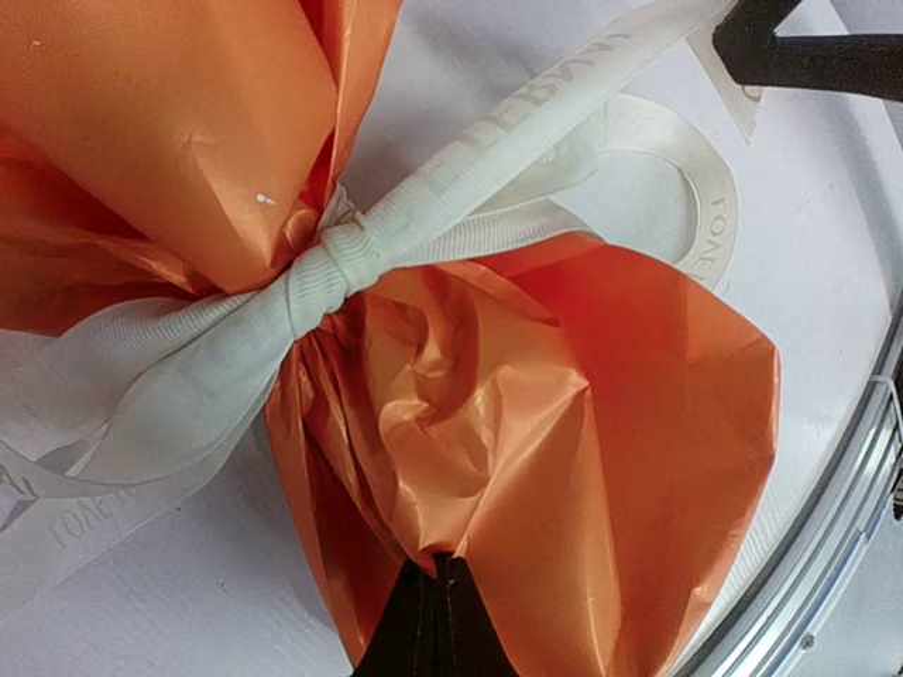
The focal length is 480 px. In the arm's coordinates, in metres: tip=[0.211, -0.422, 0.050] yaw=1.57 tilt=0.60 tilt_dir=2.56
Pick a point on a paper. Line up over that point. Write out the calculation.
Paper: at (607, 409)
Where the gripper would land: (385, 507)
Error right in the image ≈ 0.041 m
Error up in the image ≈ 0.034 m
Image right, in the arm's axes = (cos(yaw), sin(yaw)) = (cos(1.57), sin(1.57)) = (0.001, 1.000)
Image up, in the arm's axes = (-sin(yaw), cos(yaw)) = (-1.000, 0.001)
Move = error right · image right + error up · image up = 0.041 · (0.001, 1.000) + 0.034 · (-1.000, 0.001) = (-0.034, 0.041) m
New position = tip + move = (0.211, -0.422) + (-0.034, 0.041) = (0.177, -0.381) m
Length of the move = √((-0.034)² + 0.041²) = 0.053 m
Lined up already (within 0.02 m)? 0.053 ≥ 0.02, so no
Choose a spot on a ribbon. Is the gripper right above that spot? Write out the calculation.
Ribbon: at (212, 353)
Where the gripper would land: (385, 507)
Error right in the image ≈ -0.043 m
Error up in the image ≈ 0.047 m
Image right, in the arm's axes = (cos(yaw), sin(yaw)) = (cos(1.57), sin(1.57)) = (0.001, 1.000)
Image up, in the arm's axes = (-sin(yaw), cos(yaw)) = (-1.000, 0.001)
Move = error right · image right + error up · image up = -0.043 · (0.001, 1.000) + 0.047 · (-1.000, 0.001) = (-0.047, -0.043) m
New position = tip + move = (0.211, -0.422) + (-0.047, -0.043) = (0.164, -0.465) m
Length of the move = √((-0.047)² + (-0.043)²) = 0.064 m
Lined up (within 0.02 m)? 0.064 ≥ 0.02, so no
